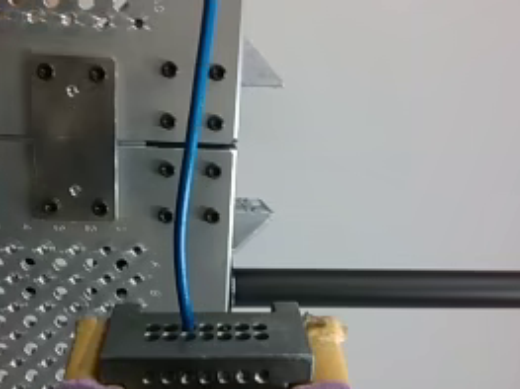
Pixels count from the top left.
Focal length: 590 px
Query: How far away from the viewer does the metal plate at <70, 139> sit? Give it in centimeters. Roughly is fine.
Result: 37
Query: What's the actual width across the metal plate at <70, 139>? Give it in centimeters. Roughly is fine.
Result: 5
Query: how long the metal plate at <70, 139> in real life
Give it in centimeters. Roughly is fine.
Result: 10
